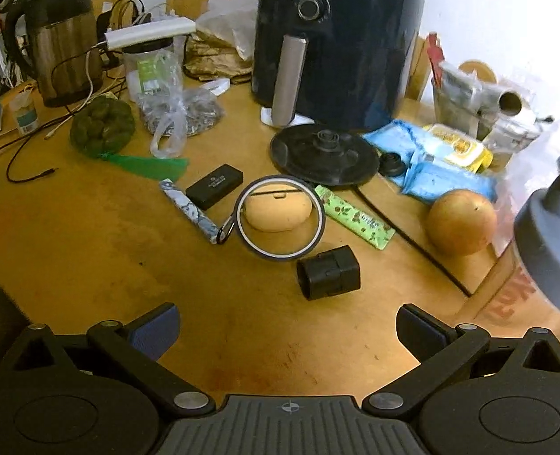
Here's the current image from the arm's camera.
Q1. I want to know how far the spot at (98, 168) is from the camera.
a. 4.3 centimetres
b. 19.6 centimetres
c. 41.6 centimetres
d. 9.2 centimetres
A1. c

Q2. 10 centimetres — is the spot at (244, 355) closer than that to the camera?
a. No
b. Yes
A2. a

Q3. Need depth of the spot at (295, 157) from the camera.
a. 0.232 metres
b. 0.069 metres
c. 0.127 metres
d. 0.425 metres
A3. d

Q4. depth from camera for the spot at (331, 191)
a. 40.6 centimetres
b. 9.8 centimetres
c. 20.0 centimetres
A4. a

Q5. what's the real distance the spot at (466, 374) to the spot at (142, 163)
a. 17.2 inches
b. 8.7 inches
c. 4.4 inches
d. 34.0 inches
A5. a

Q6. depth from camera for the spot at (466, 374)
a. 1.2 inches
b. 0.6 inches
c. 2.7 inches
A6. c

